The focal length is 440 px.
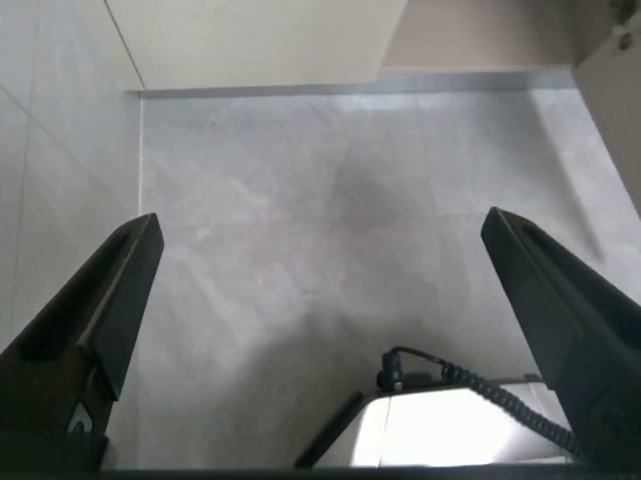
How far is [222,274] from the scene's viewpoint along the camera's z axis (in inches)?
30.40

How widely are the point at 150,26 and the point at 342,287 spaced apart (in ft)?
1.68

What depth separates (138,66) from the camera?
26.18 inches

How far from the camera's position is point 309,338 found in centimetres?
76.4

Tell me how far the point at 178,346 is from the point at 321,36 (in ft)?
1.80

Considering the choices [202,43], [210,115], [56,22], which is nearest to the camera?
[56,22]

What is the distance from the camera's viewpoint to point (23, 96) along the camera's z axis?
0.38 meters

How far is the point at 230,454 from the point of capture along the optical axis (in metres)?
0.70

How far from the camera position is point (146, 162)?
0.79 metres

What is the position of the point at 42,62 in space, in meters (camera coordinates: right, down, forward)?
(-0.276, -0.177, 0.413)

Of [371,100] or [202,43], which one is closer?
[202,43]

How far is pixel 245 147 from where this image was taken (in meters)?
0.82

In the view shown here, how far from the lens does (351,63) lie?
0.72 m

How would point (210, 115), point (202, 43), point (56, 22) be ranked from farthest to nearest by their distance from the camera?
point (210, 115) → point (202, 43) → point (56, 22)

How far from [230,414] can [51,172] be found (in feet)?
1.56

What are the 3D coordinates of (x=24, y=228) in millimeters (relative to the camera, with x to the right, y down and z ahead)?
(-268, -10, 376)

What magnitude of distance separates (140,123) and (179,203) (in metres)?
0.17

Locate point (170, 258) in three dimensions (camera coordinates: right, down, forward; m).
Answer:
(-0.270, 0.032, 0.765)

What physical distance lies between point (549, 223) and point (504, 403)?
475 millimetres

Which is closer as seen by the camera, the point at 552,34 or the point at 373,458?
the point at 373,458

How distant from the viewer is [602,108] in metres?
0.78

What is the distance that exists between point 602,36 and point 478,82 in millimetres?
212
